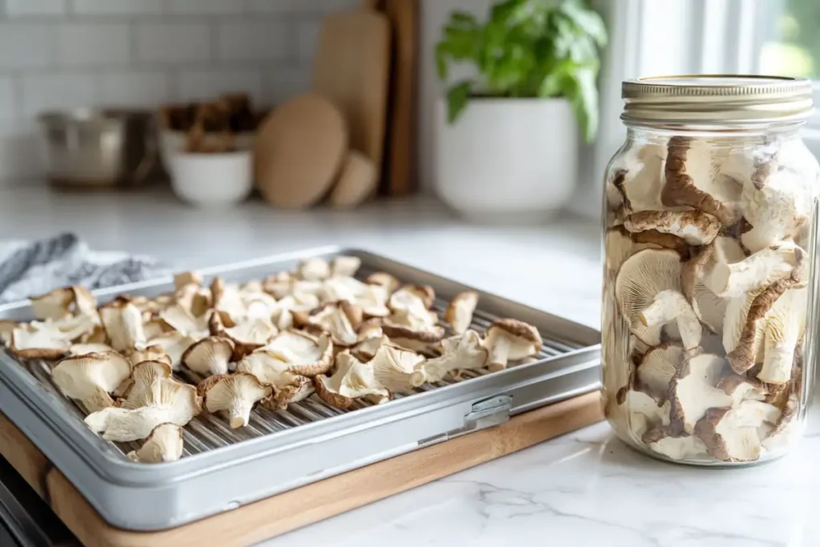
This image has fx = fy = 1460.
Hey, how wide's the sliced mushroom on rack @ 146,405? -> About 30 millimeters
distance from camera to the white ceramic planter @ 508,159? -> About 1301 millimeters
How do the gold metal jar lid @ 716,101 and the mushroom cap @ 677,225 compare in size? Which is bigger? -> The gold metal jar lid
